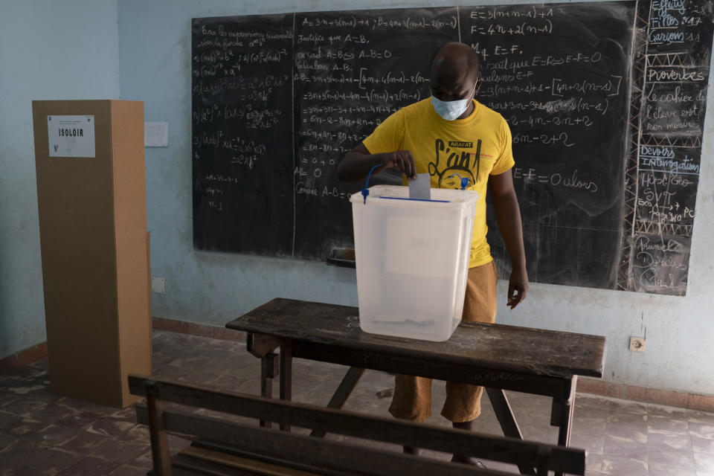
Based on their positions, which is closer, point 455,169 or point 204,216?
point 455,169

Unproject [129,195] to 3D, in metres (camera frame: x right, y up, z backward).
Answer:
(-1.05, 0.19, -2.68)

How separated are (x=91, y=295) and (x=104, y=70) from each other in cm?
171

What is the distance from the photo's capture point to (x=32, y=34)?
315 centimetres

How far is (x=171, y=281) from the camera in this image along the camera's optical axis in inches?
153

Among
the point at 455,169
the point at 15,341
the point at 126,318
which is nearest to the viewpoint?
the point at 455,169

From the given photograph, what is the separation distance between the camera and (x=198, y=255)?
379 centimetres

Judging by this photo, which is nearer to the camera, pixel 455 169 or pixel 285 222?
pixel 455 169

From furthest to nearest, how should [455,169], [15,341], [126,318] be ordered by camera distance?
1. [15,341]
2. [126,318]
3. [455,169]

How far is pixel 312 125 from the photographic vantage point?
338cm

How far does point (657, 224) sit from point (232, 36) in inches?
101

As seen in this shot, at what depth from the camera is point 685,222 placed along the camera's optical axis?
9.24 feet

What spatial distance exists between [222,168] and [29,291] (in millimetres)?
1292

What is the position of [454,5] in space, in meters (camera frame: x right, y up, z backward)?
(0.51, 1.21, -3.03)

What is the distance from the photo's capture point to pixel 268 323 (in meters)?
1.73

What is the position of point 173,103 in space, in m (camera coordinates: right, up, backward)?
(-1.16, 0.85, -3.68)

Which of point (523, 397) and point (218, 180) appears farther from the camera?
point (218, 180)

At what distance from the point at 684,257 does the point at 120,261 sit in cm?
269

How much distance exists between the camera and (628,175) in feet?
9.38

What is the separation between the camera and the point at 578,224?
296 cm

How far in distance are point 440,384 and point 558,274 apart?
876 millimetres

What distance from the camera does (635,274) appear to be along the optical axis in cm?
291

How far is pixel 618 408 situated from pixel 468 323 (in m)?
1.60
